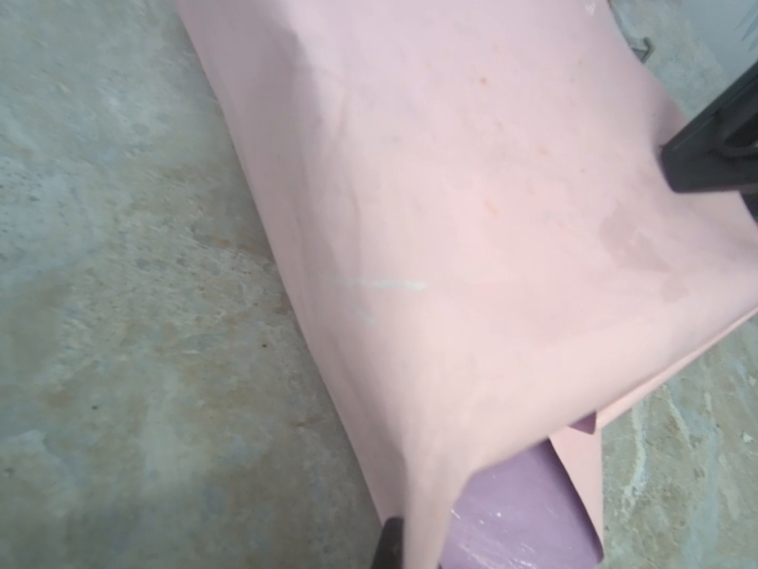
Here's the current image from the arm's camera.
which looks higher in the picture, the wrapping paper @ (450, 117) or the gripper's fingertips the wrapping paper @ (450, 117)
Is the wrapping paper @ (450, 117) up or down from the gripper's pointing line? up
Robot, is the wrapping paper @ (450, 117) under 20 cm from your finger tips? yes
